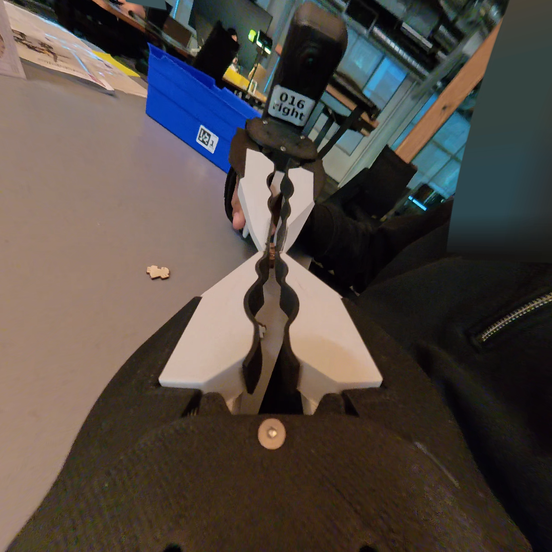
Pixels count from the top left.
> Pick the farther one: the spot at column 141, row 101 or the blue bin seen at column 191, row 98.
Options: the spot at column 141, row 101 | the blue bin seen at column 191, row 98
the spot at column 141, row 101
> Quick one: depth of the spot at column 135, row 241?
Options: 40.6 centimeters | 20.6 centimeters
20.6 centimeters
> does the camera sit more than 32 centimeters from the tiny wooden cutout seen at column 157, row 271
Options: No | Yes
No
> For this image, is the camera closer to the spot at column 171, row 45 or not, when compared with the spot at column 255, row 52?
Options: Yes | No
Yes
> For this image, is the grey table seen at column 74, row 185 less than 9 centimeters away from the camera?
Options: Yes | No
No
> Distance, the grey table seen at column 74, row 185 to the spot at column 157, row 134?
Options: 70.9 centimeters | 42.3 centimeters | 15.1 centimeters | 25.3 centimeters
25.3 centimeters
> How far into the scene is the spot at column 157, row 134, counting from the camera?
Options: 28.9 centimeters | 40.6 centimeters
40.6 centimeters
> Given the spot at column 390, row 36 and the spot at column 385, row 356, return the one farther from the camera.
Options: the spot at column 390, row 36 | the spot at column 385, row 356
the spot at column 390, row 36
